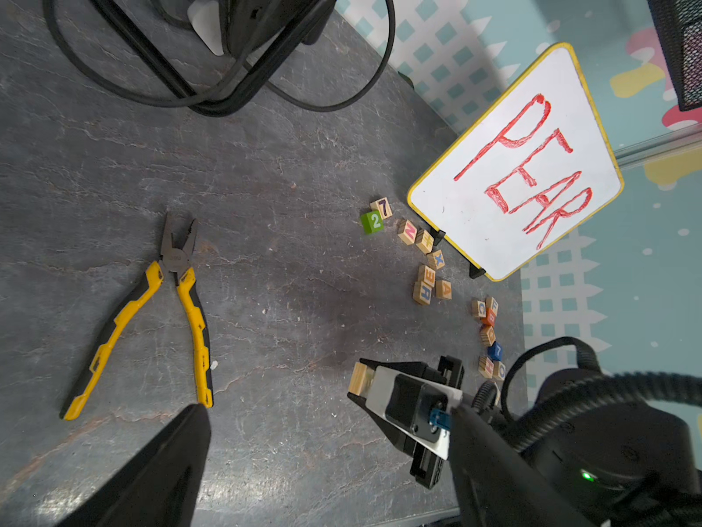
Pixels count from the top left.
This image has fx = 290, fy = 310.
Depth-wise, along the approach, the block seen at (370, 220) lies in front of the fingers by 362 mm.
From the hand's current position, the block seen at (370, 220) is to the right.
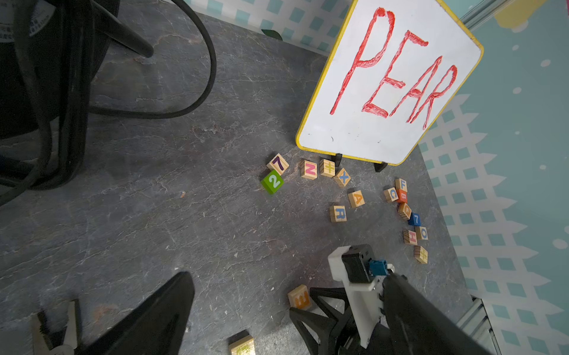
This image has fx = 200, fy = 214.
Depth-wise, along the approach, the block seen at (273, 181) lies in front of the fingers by 236 mm.
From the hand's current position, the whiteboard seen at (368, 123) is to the right.
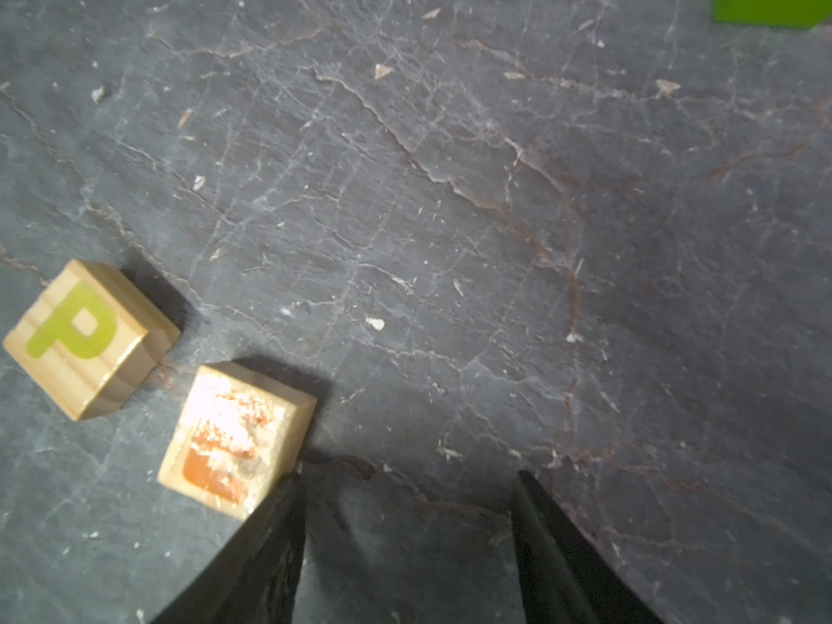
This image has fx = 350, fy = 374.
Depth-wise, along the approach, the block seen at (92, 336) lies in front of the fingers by 17 mm.
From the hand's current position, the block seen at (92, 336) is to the left.
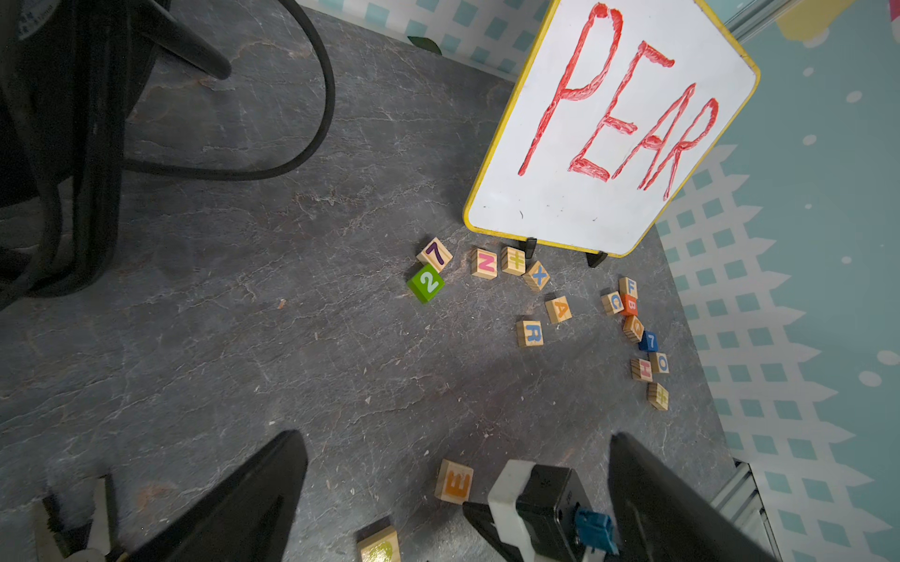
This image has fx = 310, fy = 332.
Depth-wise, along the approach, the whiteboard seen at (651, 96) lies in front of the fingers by 342 mm.
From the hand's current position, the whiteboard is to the right.
